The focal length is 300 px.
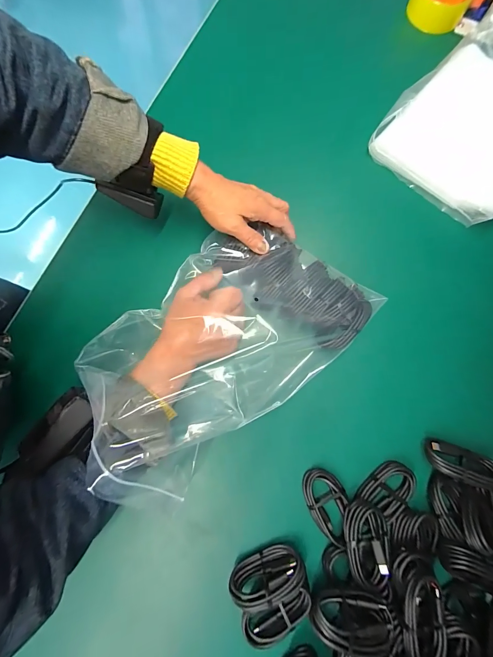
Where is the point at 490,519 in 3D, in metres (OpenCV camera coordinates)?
(0.255, 0.195, 0.319)

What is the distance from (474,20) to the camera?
46.4cm

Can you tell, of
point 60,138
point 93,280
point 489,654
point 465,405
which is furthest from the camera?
point 93,280

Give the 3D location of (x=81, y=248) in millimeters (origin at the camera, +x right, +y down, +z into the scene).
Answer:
(-222, -112, 406)

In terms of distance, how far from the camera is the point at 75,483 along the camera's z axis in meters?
0.28

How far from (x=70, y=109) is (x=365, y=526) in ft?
1.60

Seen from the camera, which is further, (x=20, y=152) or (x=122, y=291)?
(x=122, y=291)

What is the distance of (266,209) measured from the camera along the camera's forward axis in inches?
13.34

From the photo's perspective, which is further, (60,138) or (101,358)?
(101,358)

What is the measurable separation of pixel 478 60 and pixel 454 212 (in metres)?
0.28

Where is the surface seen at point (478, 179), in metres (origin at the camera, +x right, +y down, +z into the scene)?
(0.326, -0.212, 0.385)

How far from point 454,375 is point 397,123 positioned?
0.37 m

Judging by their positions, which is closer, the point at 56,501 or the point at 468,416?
the point at 56,501

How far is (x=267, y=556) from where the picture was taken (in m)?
0.34

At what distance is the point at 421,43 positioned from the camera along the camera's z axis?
0.49 metres

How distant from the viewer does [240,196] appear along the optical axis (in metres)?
0.33

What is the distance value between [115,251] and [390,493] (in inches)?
17.74

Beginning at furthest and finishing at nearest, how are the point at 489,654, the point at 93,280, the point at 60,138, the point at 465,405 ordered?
the point at 93,280
the point at 465,405
the point at 489,654
the point at 60,138

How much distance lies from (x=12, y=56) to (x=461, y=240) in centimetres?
51.3

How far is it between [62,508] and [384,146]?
56.3cm

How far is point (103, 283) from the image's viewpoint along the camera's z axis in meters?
0.41

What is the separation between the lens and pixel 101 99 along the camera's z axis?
0.25m

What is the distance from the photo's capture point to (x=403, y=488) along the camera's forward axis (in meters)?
0.34
